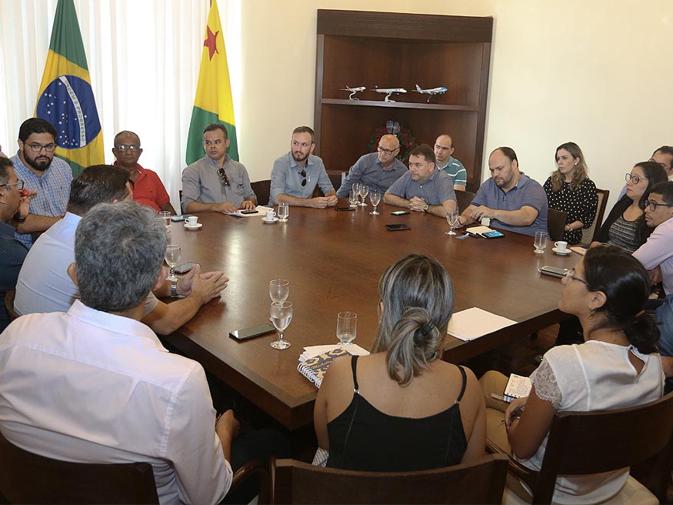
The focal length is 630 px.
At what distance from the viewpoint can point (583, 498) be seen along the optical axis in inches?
76.1

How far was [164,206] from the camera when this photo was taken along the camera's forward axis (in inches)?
208

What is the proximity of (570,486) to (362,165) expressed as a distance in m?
4.25

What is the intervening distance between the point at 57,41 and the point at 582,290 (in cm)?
472

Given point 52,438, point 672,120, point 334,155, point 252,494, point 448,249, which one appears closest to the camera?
point 52,438

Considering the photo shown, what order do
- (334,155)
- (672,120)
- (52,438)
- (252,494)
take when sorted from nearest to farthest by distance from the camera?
(52,438) → (252,494) → (672,120) → (334,155)

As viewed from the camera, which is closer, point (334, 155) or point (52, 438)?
point (52, 438)

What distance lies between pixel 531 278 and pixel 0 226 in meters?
2.48

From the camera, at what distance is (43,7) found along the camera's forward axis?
16.9 feet

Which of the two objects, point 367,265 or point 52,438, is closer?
point 52,438

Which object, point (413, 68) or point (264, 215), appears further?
point (413, 68)

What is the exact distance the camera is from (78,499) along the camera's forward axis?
4.58 ft

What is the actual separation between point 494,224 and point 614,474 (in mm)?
2593

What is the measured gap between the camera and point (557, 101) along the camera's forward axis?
6041mm

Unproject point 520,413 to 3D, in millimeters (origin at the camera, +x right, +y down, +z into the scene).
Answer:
(607, 532, 2064)

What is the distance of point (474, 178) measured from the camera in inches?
263

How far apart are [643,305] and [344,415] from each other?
0.99 metres

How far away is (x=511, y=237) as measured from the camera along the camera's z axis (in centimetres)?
407

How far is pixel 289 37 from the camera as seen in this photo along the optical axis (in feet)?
21.6

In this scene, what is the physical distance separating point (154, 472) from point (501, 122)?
5769mm

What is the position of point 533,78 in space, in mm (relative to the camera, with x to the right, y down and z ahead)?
(1949, -1717, 6187)

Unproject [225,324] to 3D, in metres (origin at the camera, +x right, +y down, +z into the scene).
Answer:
(-0.42, 0.27, 2.41)

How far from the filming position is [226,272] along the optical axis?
3.03 m
